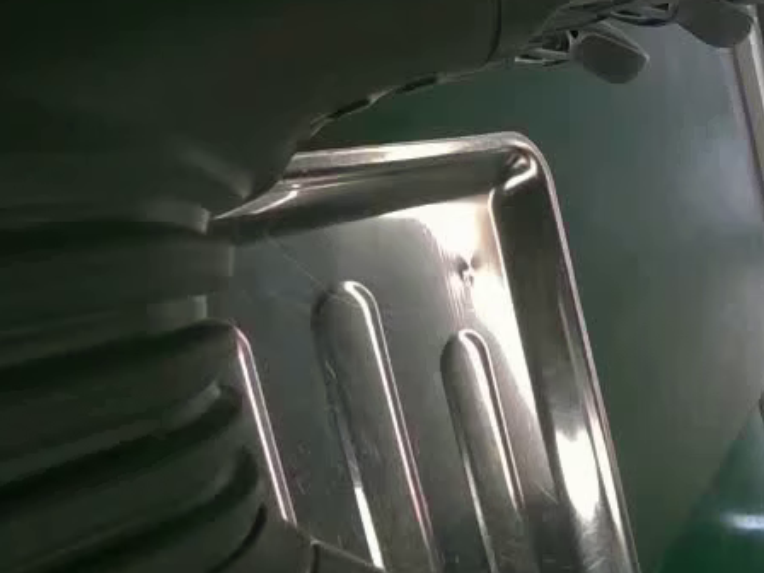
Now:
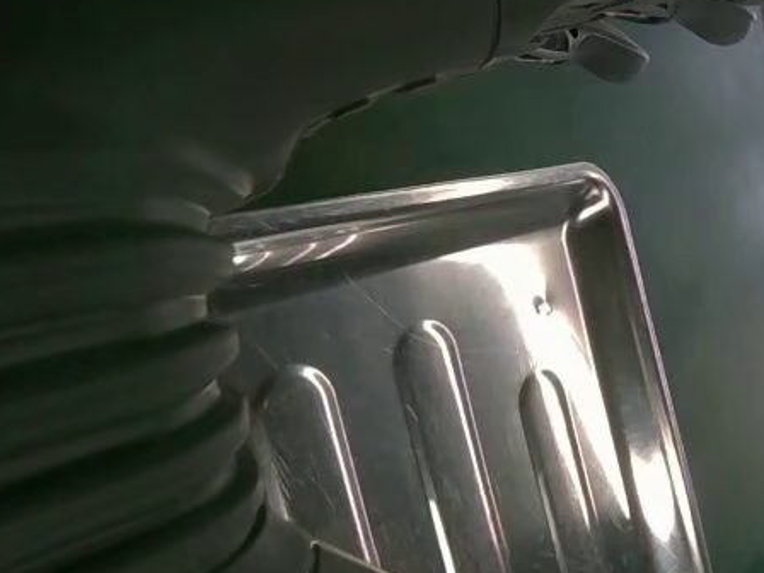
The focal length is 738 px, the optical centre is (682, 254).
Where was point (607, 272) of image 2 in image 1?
[533, 240]
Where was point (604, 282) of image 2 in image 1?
[529, 250]
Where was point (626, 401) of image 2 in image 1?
[549, 365]
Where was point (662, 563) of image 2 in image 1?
[582, 522]
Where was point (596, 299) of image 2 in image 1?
[520, 266]
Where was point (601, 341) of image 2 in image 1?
[525, 307]
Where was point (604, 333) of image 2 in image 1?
[528, 299]
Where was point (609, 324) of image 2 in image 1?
[534, 291]
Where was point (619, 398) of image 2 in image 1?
[543, 362]
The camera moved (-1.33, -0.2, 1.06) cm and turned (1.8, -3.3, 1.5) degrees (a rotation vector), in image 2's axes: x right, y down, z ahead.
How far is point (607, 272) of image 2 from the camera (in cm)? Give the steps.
Match in image 1: (533, 240)
Lens distortion: small
Without the rotation = (533, 240) rotated by (-1.8, 3.3, -1.5) degrees = (577, 267)
Disparity in x = 577 - 607 = -30 px
Pixels from centre = 577 - 682 = -105 px
Depth = (focal length * move right - pixels from centre * move ahead) / disparity = (738 * (-1.33) - (-105) * 1.06) / (-30) = (-981.54 - (-111.3)) / (-30) = -870.24 / (-30) = 29.0 cm
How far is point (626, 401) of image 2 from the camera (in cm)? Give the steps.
Match in image 1: (549, 365)
Lens distortion: small
Without the rotation = (549, 365) rotated by (-1.8, 3.3, -1.5) degrees = (595, 391)
Disparity in x = 595 - 626 = -31 px
Pixels from centre = 595 - 682 = -87 px
Depth = (focal length * move right - pixels from centre * move ahead) / disparity = (738 * (-1.33) - (-87) * 1.06) / (-31) = (-981.54 - (-92.22)) / (-31) = -889.32 / (-31) = 28.7 cm
